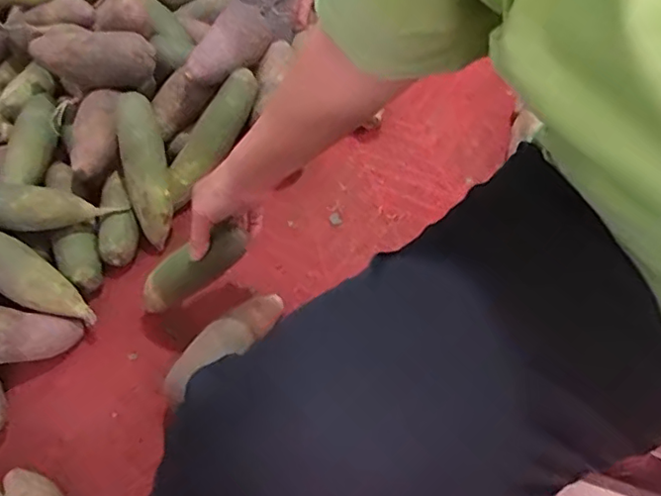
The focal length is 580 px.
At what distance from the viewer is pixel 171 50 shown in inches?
34.70

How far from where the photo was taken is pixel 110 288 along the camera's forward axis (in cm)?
75.5

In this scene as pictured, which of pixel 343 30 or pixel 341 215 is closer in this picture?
pixel 343 30

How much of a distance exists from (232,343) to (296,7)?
56.9 cm

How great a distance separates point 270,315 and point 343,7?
0.395m

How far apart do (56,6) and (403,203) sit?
653mm

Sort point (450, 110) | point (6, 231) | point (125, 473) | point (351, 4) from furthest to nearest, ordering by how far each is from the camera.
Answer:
point (450, 110), point (6, 231), point (125, 473), point (351, 4)

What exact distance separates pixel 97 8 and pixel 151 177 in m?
0.421

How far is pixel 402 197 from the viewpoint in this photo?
0.849m

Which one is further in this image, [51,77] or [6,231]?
[51,77]

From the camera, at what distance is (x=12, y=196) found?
728mm

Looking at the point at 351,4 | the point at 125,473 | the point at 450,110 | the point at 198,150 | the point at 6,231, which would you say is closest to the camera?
the point at 351,4

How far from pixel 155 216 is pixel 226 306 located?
15.2 cm

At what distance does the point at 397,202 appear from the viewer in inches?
32.97

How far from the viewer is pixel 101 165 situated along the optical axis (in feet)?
2.622

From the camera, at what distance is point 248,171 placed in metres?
0.548

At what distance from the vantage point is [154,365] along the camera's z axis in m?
0.684

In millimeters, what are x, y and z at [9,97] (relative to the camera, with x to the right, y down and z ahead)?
(-490, -229, 884)

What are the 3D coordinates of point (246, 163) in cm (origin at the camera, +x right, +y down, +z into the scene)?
(-7.9, -7.9, 54.9)

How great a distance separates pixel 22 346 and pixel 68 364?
0.207ft

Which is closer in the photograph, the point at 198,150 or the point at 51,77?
the point at 198,150

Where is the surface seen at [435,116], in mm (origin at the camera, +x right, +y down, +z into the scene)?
(162, -203, 912)

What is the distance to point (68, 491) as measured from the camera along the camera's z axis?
2.054 ft
